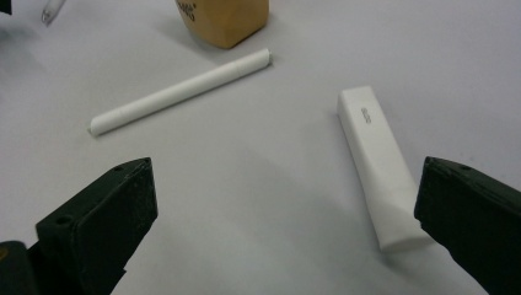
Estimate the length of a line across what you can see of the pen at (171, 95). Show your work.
Physical size ≈ 14.6 cm
Edge pixels: (88, 129), (272, 55)
Size in the image = sqrt((272 - 88)^2 + (129 - 55)^2) = 198 px
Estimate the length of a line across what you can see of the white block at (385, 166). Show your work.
Physical size ≈ 2.3 cm
Edge pixels: (358, 175), (405, 161)
Size in the image = sqrt((405 - 358)^2 + (175 - 161)^2) = 49 px
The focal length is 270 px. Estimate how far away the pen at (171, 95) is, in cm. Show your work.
Depth = focal length * physical size / size in the image = 270 * 14.6 / 198 = 19.9 cm
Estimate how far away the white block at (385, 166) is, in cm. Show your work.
Depth = focal length * physical size / size in the image = 270 * 2.3 / 49 = 12.7 cm
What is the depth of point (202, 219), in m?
0.15
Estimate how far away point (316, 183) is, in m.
0.15
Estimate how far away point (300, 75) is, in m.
0.20
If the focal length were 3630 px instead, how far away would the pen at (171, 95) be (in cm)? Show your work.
Depth = focal length * physical size / size in the image = 3630 * 14.6 / 198 = 267.7 cm
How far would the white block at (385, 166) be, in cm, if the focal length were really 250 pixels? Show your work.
Depth = focal length * physical size / size in the image = 250 * 2.3 / 49 = 11.7 cm
